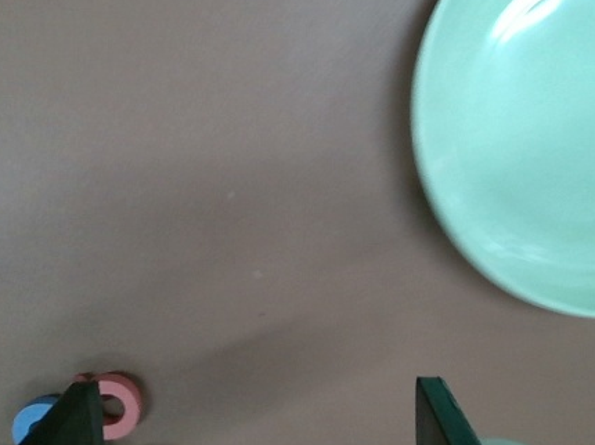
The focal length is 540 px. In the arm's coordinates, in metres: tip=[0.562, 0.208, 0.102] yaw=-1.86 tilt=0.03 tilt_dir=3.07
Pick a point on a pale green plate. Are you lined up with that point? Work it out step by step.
Pale green plate: pixel (572, 116)
Where the gripper would land: (269, 283)
Gap right in the image ≈ 0.148 m
Gap up in the image ≈ 0.082 m
Image right, in the arm's axes = (cos(yaw), sin(yaw)) = (cos(-1.86), sin(-1.86)) = (-0.285, -0.958)
Image up, in the arm's axes = (-sin(yaw), cos(yaw)) = (0.958, -0.285)
Move = gap right · image right + gap up · image up = 0.148 · (-0.285, -0.958) + 0.082 · (0.958, -0.285) = (0.036, -0.165) m
New position = tip + move = (0.562, 0.208) + (0.036, -0.165) = (0.598, 0.043) m
Length of the move = √(0.036² + (-0.165)²) = 0.169 m
Lined up (within 0.02 m)? 0.169 ≥ 0.02, so no
